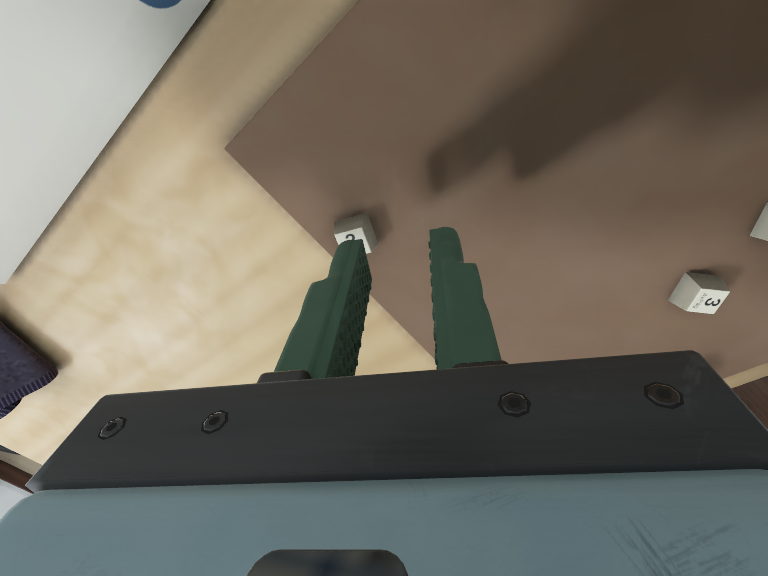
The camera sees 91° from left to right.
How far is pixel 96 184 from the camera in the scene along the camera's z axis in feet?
0.632

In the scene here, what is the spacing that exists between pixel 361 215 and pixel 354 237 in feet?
0.041

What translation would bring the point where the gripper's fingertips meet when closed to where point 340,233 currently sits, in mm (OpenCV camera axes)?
(-27, -13, 25)

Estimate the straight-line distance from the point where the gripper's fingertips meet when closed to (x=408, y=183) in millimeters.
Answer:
42

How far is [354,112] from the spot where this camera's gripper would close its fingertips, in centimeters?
6.4

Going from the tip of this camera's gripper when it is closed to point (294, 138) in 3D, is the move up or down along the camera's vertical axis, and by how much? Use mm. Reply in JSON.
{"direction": "up", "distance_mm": 53}

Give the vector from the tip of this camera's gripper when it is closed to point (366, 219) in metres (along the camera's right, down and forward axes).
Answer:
(-0.015, -0.020, 0.029)

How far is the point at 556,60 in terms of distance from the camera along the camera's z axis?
14.4cm

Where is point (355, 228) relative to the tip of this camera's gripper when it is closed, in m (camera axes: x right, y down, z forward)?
(-0.020, -0.015, 0.023)

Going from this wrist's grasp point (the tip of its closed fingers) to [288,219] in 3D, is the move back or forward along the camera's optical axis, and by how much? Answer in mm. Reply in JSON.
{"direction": "forward", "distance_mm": 45}

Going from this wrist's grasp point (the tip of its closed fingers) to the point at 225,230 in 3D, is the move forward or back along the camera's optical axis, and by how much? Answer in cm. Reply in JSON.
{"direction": "forward", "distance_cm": 5.1}

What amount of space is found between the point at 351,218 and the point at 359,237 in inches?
0.49

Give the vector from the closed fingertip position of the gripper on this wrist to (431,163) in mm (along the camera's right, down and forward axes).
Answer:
(15, -43, 16)

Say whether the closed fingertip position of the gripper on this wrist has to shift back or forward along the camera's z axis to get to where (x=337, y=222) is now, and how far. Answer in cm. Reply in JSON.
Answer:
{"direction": "forward", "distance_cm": 3.3}

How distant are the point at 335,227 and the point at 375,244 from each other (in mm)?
21

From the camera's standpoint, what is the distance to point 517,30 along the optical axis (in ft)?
0.457

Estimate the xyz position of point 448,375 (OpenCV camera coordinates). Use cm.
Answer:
(1.1, 1.5, 6.5)

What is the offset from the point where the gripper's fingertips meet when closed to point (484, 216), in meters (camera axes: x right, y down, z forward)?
(0.042, -0.021, 0.028)

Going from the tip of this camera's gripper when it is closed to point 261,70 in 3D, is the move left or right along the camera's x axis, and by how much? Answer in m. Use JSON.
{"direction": "left", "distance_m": 0.058}

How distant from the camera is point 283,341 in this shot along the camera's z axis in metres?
0.245
